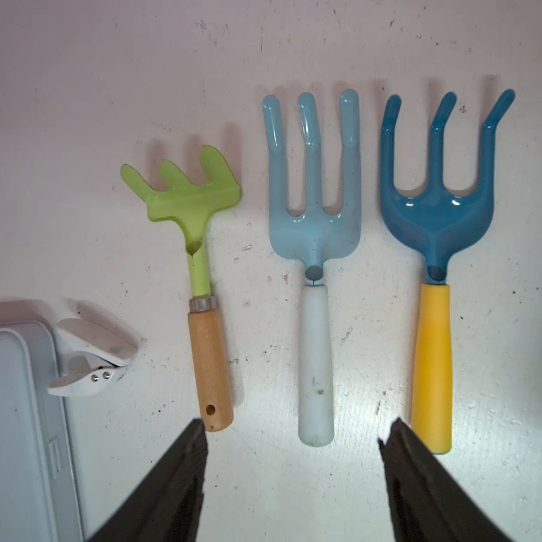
[request] distance left right from fingers to the white clip near (108,354)? A rough figure will do.
[reply] About 13cm left, I think.
[request] How far ahead along the tool axis is the white clip near (108,354) from the TCP? A rough figure will do.
[reply] Approximately 11cm.
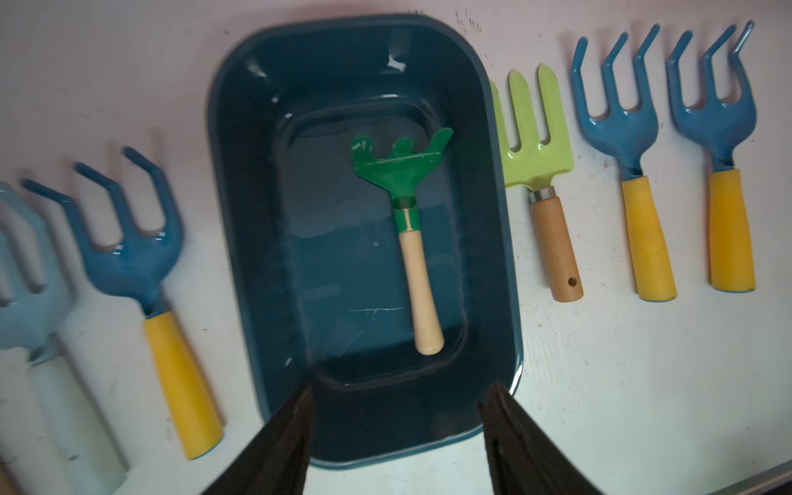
[request] distance left right from fingers to the blue fork near (719,124)? A rough figure will do.
[reply] About 29cm right, I think.
[request] How far ahead along the tool axis is the blue fork near (719,124) from the TCP? A rough figure will do.
[reply] Approximately 20cm.
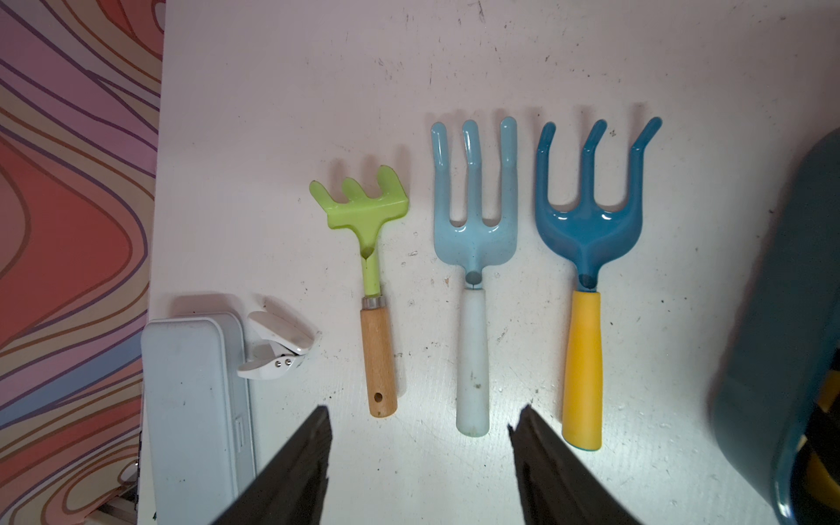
[request] distance left right from fingers to the white clip near (290,343)? A rough figure will do.
[reply] About 11cm left, I think.
[request] How far ahead along the tool axis is the white clip near (290,343) from the TCP? A rough figure will do.
[reply] Approximately 13cm.
